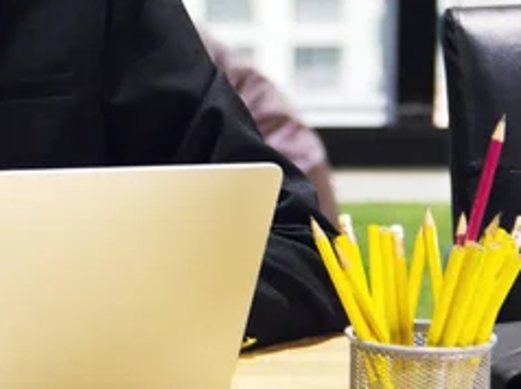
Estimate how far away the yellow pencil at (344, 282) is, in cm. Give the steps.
Edge pixels: (317, 223), (370, 341)
Real size parallel to the image plane ≈ 8.0 cm
Apparent size = √((370 − 317)² + (341 − 223)²) = 129 px
Focal length ≈ 3260 px
Depth = focal length × real size / apparent size = 3260 × 8.0 / 129 = 202.2 cm
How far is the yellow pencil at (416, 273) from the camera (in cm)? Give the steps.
Edge pixels: (420, 227), (413, 320)
Real size parallel to the image plane ≈ 5.8 cm
Apparent size = √((420 − 413)² + (320 − 227)²) = 93 px
Depth = focal length × real size / apparent size = 3260 × 5.8 / 93 = 203.3 cm
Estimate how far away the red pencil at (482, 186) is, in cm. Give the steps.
Edge pixels: (505, 116), (467, 242)
Real size parallel to the image plane ≈ 8.1 cm
Apparent size = √((505 − 467)² + (242 − 116)²) = 132 px
Depth = focal length × real size / apparent size = 3260 × 8.1 / 132 = 200.0 cm
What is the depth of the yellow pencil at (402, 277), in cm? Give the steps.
Edge pixels: (399, 225), (408, 344)
Real size parallel to the image plane ≈ 7.4 cm
Apparent size = √((408 − 399)² + (344 − 225)²) = 119 px
Depth = focal length × real size / apparent size = 3260 × 7.4 / 119 = 202.7 cm
